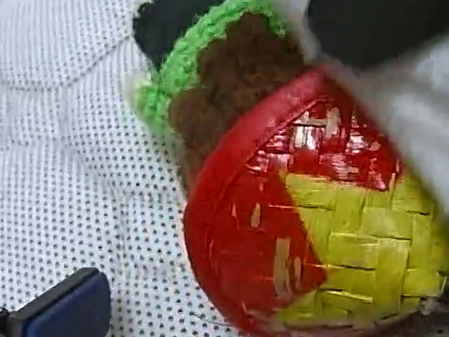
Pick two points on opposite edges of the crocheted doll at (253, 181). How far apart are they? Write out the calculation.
Actual size: about 3.9 cm
Endpoints: (184, 233), (355, 105)
Size in the image = sqrt((355 - 184)^2 + (233 - 105)^2) = 214 px
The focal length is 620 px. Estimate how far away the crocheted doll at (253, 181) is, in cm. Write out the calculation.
Depth = focal length * actual size / size in the image = 620 * 3.9 / 214 = 11.3 cm
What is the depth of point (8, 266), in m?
0.156
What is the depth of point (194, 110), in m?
0.129
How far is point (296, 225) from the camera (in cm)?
10.7
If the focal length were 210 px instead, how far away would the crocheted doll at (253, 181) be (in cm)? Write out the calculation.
Depth = focal length * actual size / size in the image = 210 * 3.9 / 214 = 3.8 cm
